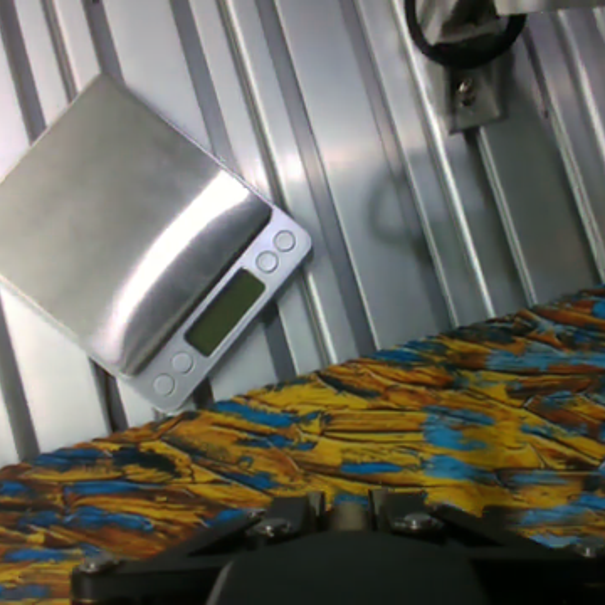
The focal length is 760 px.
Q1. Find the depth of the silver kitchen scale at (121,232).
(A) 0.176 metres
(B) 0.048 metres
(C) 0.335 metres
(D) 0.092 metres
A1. (C) 0.335 metres

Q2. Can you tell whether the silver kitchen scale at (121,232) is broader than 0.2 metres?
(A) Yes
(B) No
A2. (B) No

